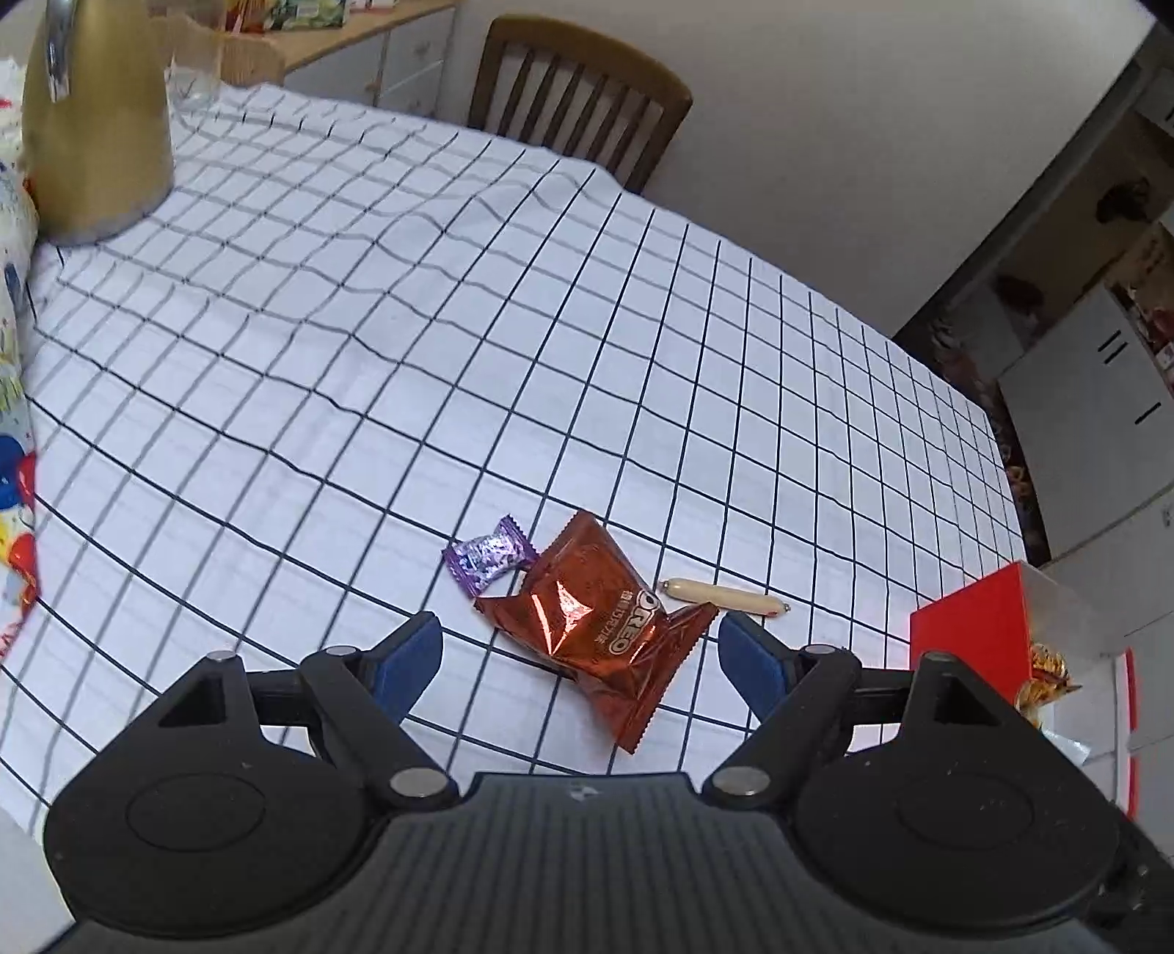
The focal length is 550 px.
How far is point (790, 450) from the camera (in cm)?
39.0
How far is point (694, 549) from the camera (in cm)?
32.0
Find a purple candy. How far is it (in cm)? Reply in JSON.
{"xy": [475, 561], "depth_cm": 26.5}
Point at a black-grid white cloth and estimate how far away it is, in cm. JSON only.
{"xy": [373, 336], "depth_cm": 31.5}
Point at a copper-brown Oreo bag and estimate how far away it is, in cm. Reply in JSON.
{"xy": [585, 610], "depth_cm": 23.9}
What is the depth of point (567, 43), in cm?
78.0
